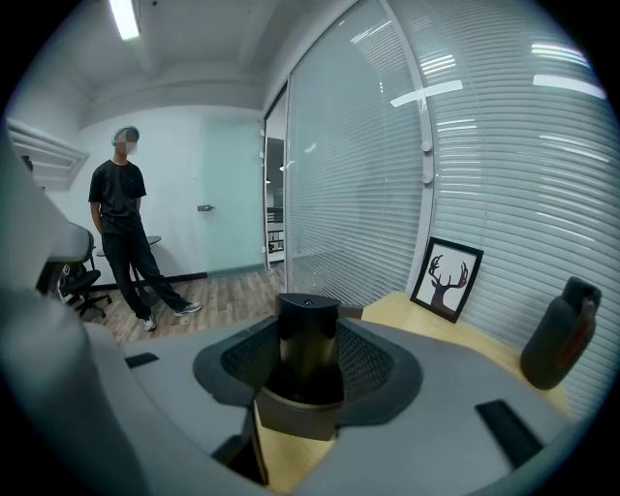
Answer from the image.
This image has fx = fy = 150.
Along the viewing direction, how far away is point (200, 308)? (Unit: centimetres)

125.4 centimetres.

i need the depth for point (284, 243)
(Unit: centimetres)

138.6 centimetres.

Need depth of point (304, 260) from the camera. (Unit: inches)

43.5 inches.

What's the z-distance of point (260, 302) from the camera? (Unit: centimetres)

150.3 centimetres.

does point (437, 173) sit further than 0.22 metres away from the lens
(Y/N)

Y.

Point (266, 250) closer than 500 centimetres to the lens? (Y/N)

Y.

